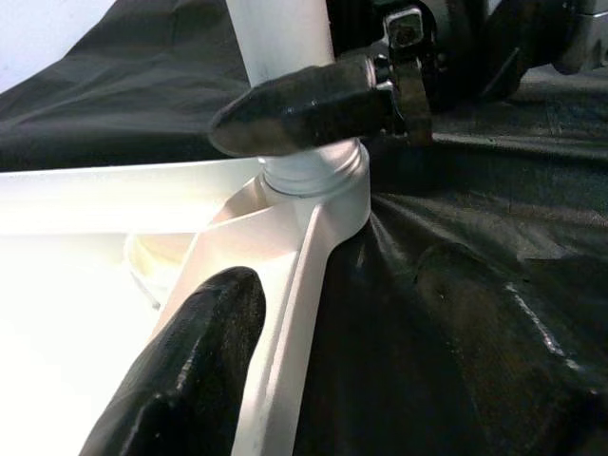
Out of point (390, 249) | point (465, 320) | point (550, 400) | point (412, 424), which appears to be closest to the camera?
point (550, 400)

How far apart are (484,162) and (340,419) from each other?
159mm

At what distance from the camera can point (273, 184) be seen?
18.4 centimetres

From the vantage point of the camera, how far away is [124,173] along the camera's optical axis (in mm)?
220

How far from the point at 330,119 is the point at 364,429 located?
116mm

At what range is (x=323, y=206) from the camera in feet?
0.588

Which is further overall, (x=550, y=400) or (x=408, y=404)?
(x=408, y=404)

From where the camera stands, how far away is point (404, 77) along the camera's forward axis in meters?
0.122

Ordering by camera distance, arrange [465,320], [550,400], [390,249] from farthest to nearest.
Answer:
1. [390,249]
2. [465,320]
3. [550,400]

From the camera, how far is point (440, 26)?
12.2cm

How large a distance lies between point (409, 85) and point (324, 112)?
1.10 inches

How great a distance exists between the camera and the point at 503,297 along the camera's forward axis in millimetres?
70

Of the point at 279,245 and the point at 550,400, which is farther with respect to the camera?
the point at 279,245

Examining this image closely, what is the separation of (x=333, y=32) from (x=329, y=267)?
0.111 meters

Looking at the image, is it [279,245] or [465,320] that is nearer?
[465,320]

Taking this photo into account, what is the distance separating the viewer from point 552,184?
0.203 meters

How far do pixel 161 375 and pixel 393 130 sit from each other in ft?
0.343

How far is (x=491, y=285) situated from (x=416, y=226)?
0.134 metres

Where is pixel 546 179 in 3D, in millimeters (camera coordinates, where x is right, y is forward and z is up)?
(128, 206, 26)

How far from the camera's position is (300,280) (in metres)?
0.148

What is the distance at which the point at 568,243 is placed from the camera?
0.183 metres

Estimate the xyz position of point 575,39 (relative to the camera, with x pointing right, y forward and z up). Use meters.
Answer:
(0.088, 0.126, 0.062)

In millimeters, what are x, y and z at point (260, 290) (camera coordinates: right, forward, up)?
(-12, 102, -16)
